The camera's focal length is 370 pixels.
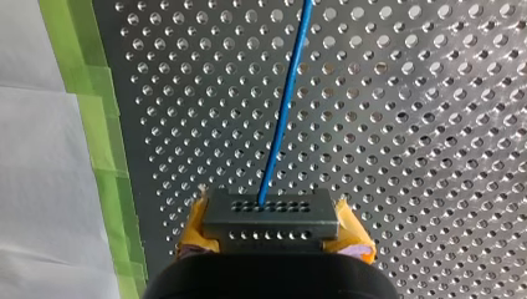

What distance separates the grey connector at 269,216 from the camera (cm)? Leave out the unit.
11.4
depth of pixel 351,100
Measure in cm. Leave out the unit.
30.7
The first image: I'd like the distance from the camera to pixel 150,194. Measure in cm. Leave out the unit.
39.4
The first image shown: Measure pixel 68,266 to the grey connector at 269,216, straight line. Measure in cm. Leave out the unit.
46.7
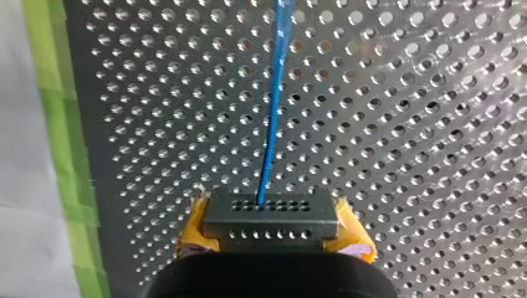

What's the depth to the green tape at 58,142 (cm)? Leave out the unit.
37.0
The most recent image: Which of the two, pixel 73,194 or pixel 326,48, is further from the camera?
pixel 73,194
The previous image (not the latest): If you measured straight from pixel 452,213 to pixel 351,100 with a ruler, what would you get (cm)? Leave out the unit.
14.3
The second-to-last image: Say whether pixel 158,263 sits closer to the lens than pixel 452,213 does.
No.
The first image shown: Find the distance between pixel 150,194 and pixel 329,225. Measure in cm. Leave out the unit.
31.5
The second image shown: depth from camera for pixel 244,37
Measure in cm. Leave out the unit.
28.2
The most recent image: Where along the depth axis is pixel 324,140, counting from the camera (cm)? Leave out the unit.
30.2
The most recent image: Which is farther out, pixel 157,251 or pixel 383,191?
pixel 157,251
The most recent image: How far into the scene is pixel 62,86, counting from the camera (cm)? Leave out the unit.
34.0
